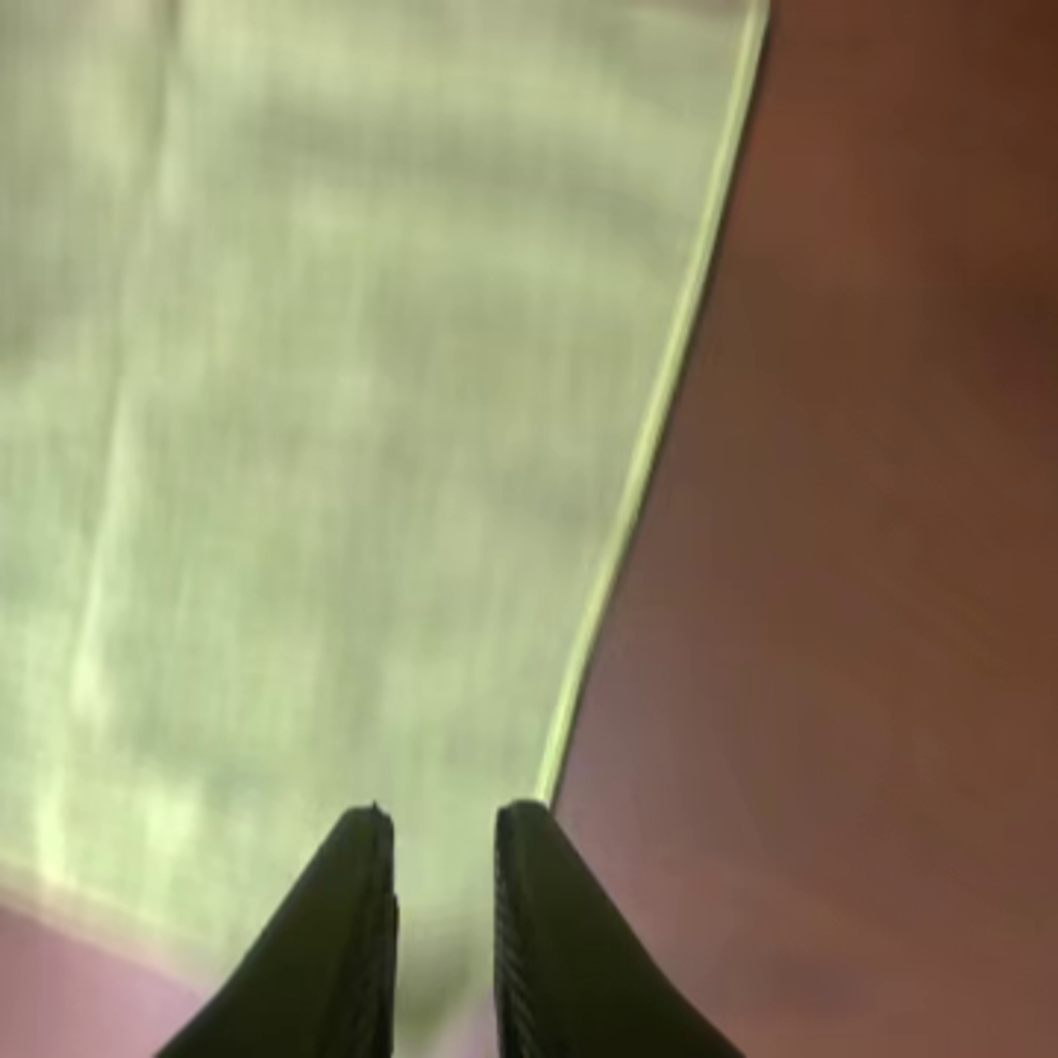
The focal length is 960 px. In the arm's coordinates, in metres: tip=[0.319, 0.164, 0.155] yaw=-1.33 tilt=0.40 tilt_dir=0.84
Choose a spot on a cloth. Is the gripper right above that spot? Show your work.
Cloth: pixel (210, 277)
Going straight down, the gripper lands at: (582, 594)
Gap right in the image: about -0.107 m
Gap up in the image: about 0.087 m
Image right, in the arm's axes = (cos(yaw), sin(yaw)) = (cos(-1.33), sin(-1.33)) = (0.238, -0.971)
Image up, in the arm's axes = (-sin(yaw), cos(yaw)) = (0.971, 0.238)
Move = gap right * image right + gap up * image up = -0.107 * (0.238, -0.971) + 0.087 * (0.971, 0.238) = (0.059, 0.125) m
Goal = tip + move = (0.319, 0.164) + (0.059, 0.125) = (0.378, 0.289) m
Length of the move = sqrt(0.059^2 + 0.125^2) = 0.138 m
Lined up (within 0.02 m)? 0.138 >= 0.02, so no
